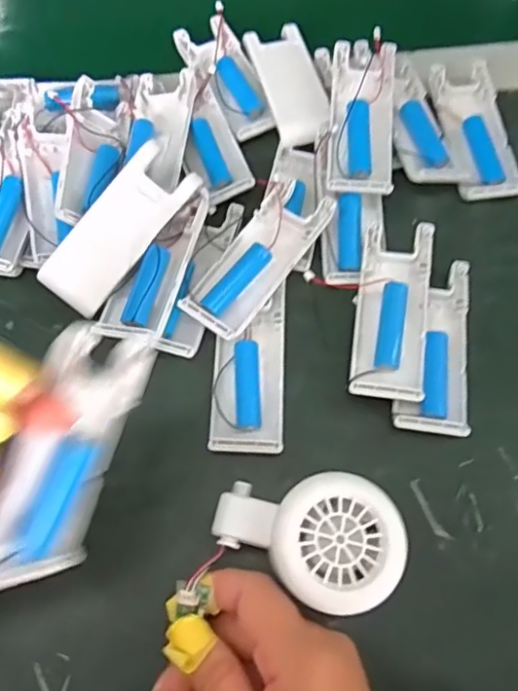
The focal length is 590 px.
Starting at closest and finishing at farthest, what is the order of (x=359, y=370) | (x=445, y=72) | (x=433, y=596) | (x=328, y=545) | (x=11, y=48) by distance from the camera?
1. (x=328, y=545)
2. (x=433, y=596)
3. (x=359, y=370)
4. (x=445, y=72)
5. (x=11, y=48)

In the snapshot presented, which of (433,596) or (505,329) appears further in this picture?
(505,329)

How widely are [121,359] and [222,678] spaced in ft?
0.443

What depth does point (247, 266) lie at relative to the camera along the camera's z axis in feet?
1.106

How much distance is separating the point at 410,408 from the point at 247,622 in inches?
5.63

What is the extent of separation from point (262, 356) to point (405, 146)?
168 millimetres

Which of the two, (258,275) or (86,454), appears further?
(258,275)

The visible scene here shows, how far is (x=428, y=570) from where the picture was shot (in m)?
0.305

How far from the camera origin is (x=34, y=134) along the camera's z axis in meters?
0.350

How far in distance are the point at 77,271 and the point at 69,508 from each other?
14.6cm

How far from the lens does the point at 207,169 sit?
369mm

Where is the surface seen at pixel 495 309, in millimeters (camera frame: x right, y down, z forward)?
(140, -21, 351)

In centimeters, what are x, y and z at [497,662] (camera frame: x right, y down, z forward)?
(11.1, 14.8, 28.5)

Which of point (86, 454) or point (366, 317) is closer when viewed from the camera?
point (86, 454)

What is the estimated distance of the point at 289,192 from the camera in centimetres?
35.5

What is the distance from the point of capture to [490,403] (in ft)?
1.091

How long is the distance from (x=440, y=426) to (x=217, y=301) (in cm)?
14.0

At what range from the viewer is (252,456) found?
317 millimetres

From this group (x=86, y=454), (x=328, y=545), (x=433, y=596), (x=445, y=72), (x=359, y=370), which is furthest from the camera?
(x=445, y=72)

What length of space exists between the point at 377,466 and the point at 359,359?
0.059m

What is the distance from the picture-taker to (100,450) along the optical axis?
233 millimetres

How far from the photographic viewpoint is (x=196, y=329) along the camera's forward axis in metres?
0.343

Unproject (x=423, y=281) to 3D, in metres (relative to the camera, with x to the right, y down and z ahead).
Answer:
(0.096, -0.037, 0.343)
